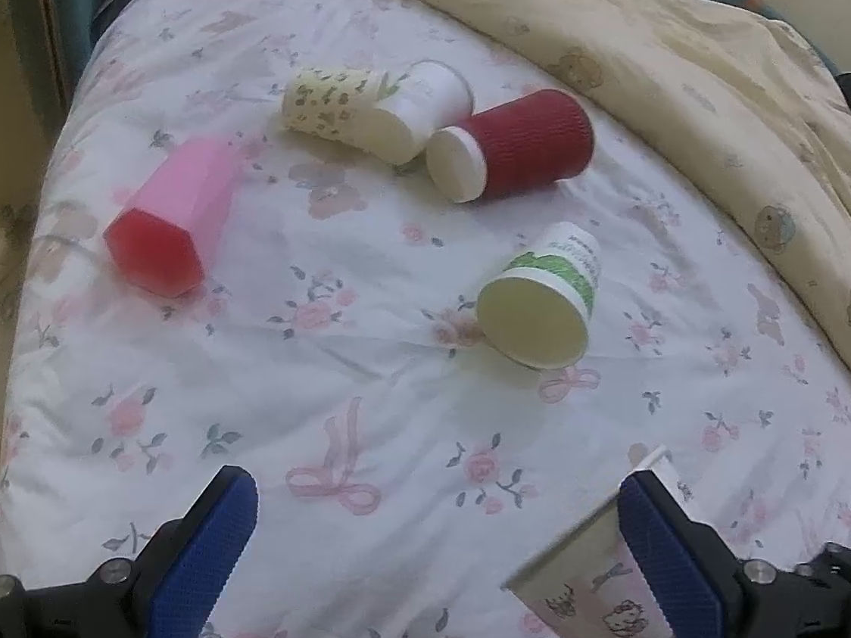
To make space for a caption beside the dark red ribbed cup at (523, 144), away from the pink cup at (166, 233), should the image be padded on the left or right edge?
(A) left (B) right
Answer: B
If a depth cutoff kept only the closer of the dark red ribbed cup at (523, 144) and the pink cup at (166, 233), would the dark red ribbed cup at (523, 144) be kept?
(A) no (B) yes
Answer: A
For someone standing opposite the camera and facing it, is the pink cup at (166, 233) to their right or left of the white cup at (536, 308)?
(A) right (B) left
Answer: A
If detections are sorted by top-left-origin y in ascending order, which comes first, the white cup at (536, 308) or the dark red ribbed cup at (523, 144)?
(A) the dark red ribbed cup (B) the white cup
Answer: A
